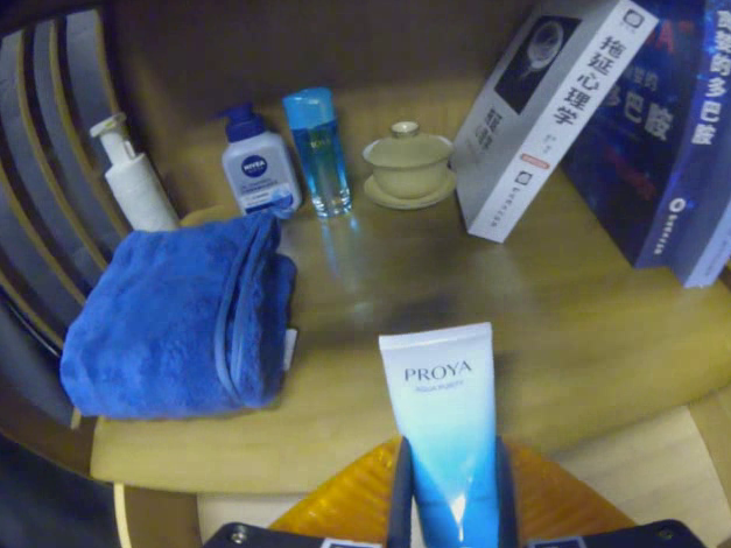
**Question:** Is the dark cap near [241, 126] less than 6 inches away from where the picture was taken?
**Answer:** No

**Question:** closer to camera: the cream tube near [448, 436] or the surface at [568, 520]?
**Answer:** surface at [568, 520]

**Question:** Tell me the distance from the camera to the wooden countertop near [588, 331]. I need it in inches. Round it. Leave out the unit.
**Answer:** 9

**Question:** Tell me how far into the scene the folded blue towel near [180, 320] sits, measured from the camera. I need it in inches. Round it. Leave out the unit.
**Answer:** 8

**Question:** Need the closer of the surface at [323, 313] and the saucer near [410, 201] to the camera.
**Answer:** surface at [323, 313]

**Question:** From the camera, how far is the surface at [501, 325] in inches? Round it. Leave out the unit.
**Answer:** 9

**Question:** What is the true 3D distance from the cream tube near [448, 436] to the wooden countertop near [588, 331] in inches? Round it. Leave out the unit.
**Answer:** 6

